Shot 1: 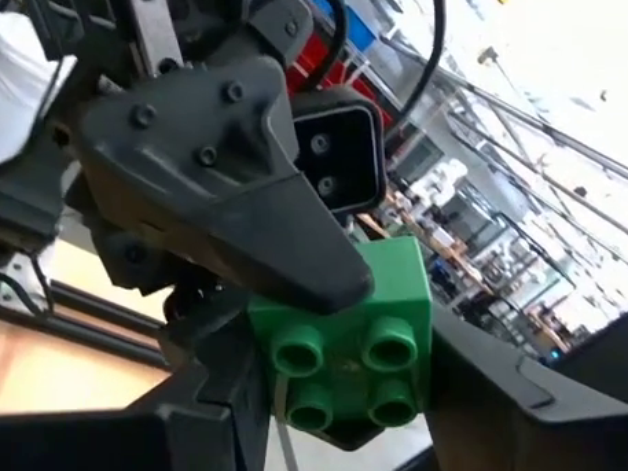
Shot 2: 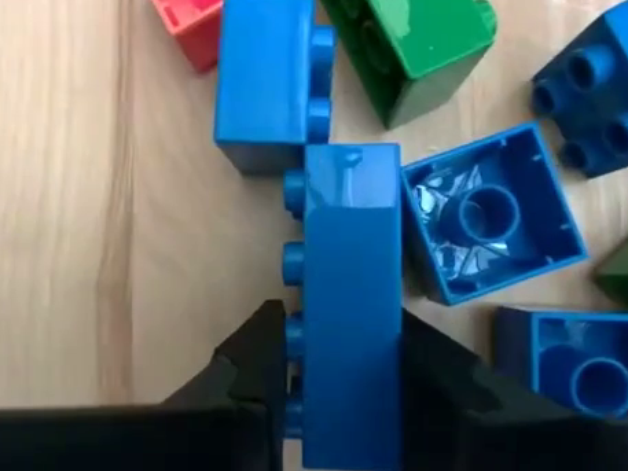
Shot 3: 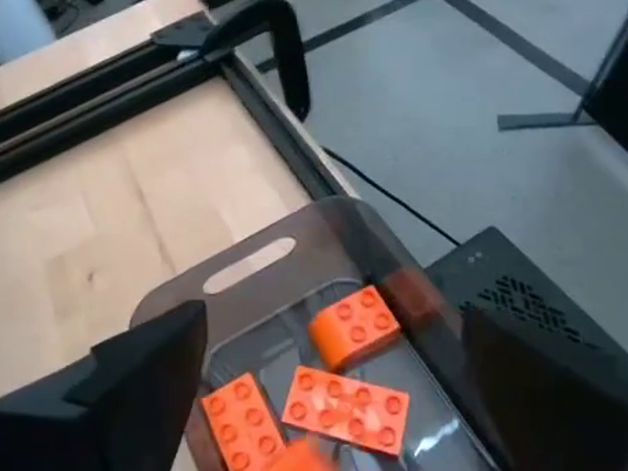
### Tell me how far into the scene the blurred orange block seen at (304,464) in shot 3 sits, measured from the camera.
8.9 in

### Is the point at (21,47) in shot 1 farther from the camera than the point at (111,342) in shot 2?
Yes

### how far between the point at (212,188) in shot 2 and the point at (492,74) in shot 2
3.2 in

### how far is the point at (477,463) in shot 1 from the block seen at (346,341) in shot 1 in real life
1.1 in

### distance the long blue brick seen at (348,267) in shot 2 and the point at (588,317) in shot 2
2.0 in

